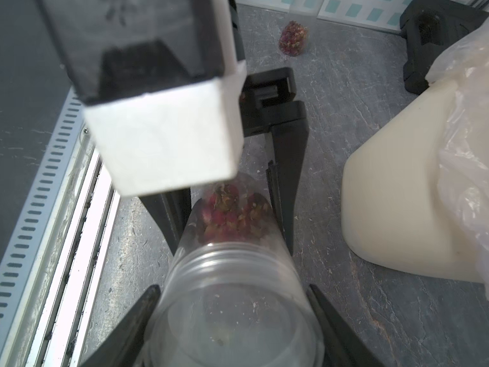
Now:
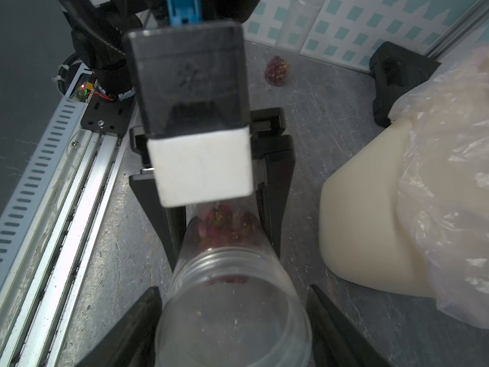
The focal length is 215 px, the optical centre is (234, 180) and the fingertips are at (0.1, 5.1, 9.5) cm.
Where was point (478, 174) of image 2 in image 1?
out of view
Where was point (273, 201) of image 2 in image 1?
[283, 182]
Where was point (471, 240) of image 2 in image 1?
out of view
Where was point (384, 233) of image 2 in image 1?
[420, 213]
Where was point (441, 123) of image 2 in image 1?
out of view
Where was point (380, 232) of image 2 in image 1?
[414, 212]
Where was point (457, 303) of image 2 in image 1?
out of view
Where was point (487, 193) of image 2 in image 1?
out of view
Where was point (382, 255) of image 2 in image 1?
[416, 237]
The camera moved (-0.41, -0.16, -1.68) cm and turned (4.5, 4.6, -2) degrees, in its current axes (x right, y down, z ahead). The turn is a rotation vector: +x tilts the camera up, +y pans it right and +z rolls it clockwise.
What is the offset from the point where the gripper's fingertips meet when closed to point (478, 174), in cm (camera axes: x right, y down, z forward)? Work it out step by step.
Same point in image 1: out of view, so can't triangulate
Depth: about 15.0 cm
Right of the camera = (x - centre x) * depth / focal length = (478 - 234) * 15.0 / 215 = 17.0 cm
Down from the camera = (y - centre y) * depth / focal length = (174 - 180) * 15.0 / 215 = -0.4 cm
Offset = (right, down, depth) - fingertips = (17.0, -0.4, 15.0) - (0.1, 5.1, 9.5) = (16.9, -5.5, 5.5) cm
Is that point where the fingertips would close? no
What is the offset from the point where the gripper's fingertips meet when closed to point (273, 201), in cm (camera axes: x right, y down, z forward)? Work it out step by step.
Same point in image 1: (283, 182)
Lens distortion: small
Corrected for the turn = (283, 182) rotated by (-4.5, -4.6, 2) degrees = (265, 200)
Parallax in x = 265 - 273 = -8 px, too small to triangulate
Depth: about 14.1 cm
Right of the camera = (x - centre x) * depth / focal length = (273 - 234) * 14.1 / 215 = 2.6 cm
Down from the camera = (y - centre y) * depth / focal length = (201 - 180) * 14.1 / 215 = 1.4 cm
Offset = (right, down, depth) - fingertips = (2.6, 1.4, 14.1) - (0.1, 5.1, 9.5) = (2.5, -3.7, 4.6) cm
Is that point where the fingertips would close? no
